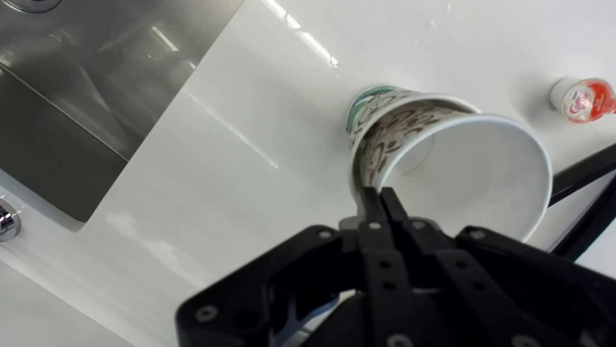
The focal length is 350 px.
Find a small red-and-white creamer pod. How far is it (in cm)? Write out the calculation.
Position in the image: (582, 100)
Edge pixels: (582, 79), (582, 123)
Span in the image = 123 - 79 = 44 px
True span ~ 3.4 cm
Distance = focal length * true span / span in the image = 350 * 3.4 / 44 = 27.0 cm
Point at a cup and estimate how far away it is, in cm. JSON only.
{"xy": [472, 174], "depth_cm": 22.4}
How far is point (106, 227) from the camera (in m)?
0.377
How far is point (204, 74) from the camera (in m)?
0.310
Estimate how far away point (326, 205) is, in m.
0.348
